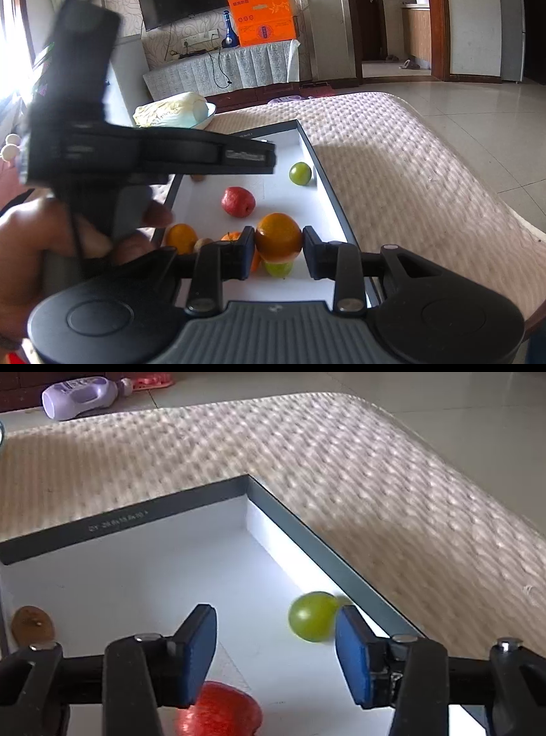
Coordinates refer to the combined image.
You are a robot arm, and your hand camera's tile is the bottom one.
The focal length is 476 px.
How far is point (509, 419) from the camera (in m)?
1.991
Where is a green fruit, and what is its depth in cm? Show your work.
Pixel: (313, 616)
Edge pixels: (303, 640), (325, 592)
Size in pixels = √((325 − 303)² + (640 − 592)²) = 53 px
Physical size ≈ 2.8 cm
Depth = focal length × physical size ÷ size in pixels = 476 × 2.8 ÷ 53 = 25.1 cm
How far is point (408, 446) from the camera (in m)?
0.462
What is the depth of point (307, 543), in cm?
26.9
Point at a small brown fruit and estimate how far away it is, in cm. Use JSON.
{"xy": [32, 625], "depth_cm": 21.6}
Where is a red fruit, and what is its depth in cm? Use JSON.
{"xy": [222, 714], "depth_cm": 17.6}
